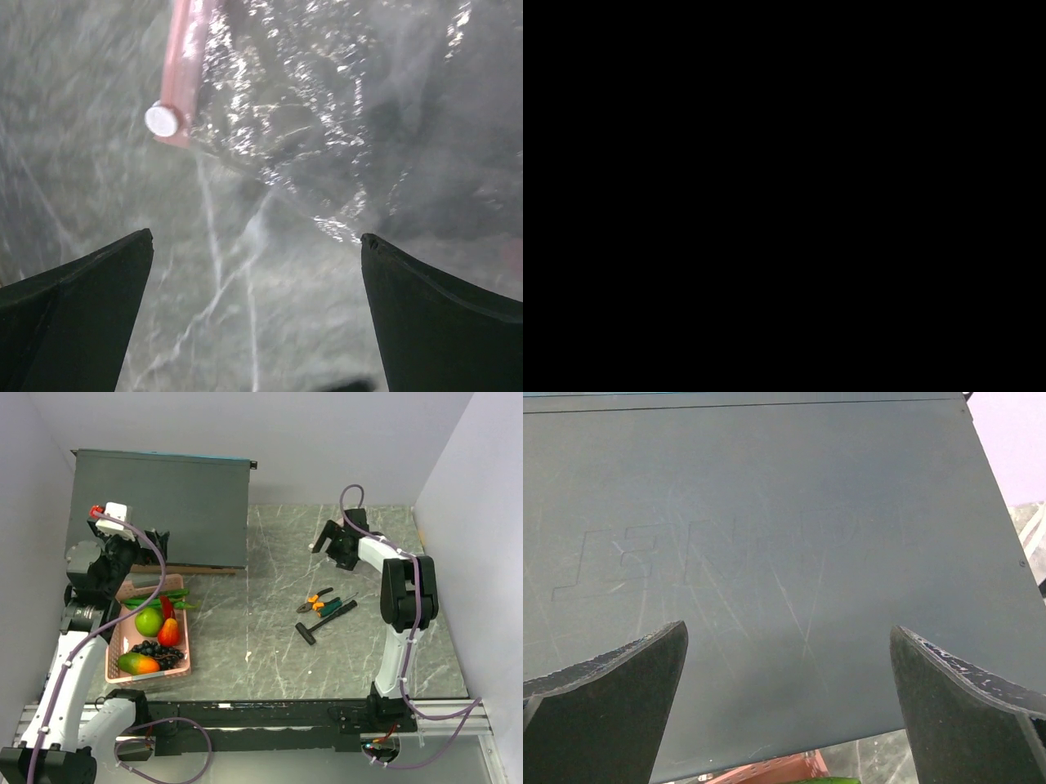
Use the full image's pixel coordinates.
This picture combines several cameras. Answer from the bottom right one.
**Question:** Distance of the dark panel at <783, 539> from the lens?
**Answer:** around 26.0 centimeters

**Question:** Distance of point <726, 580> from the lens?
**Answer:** around 24.6 centimeters

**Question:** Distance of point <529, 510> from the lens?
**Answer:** around 24.8 centimeters

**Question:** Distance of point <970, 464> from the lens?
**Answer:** around 29.8 centimeters

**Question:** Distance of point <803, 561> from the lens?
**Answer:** around 25.6 centimeters

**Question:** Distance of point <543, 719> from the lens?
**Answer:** around 6.9 centimeters

